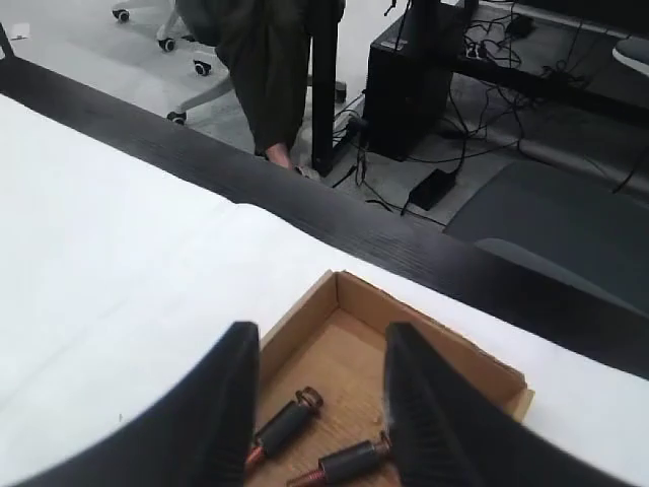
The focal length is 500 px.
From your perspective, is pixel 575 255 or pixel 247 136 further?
pixel 247 136

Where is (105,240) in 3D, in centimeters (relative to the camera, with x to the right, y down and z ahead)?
(-18.9, 1.7, 42.9)

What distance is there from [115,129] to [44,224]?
14.6 cm

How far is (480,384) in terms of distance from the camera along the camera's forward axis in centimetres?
33.2

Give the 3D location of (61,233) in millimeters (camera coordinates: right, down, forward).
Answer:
(-228, 11, 433)

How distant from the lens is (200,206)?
462mm

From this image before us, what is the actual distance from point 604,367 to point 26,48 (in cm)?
232.8

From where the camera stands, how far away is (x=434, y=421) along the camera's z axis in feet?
0.263

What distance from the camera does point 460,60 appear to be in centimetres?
179.1

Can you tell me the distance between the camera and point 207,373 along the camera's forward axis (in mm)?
90

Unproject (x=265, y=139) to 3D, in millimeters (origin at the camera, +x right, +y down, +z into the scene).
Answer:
(-178, -236, 1445)

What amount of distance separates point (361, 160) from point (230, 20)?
563mm

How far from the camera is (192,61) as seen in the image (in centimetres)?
201.4

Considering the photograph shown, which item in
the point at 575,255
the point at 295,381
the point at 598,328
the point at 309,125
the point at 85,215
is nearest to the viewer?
the point at 295,381

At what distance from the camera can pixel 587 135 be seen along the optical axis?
170.1cm

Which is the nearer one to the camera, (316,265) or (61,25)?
(316,265)

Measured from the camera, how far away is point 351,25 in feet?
7.325

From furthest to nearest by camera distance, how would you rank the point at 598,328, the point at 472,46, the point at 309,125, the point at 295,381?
1. the point at 472,46
2. the point at 309,125
3. the point at 598,328
4. the point at 295,381

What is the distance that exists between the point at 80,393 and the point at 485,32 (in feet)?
7.176

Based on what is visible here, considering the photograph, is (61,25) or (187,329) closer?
(187,329)

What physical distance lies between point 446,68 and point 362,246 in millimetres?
1385

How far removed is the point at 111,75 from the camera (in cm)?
191.7
